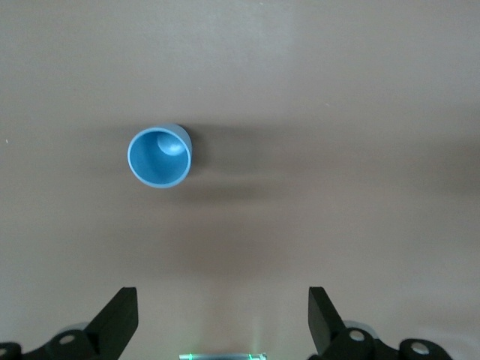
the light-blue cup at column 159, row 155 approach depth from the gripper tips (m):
0.308
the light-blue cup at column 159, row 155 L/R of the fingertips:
left
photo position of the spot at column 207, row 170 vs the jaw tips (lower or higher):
higher
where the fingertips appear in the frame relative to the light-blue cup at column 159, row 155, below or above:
below
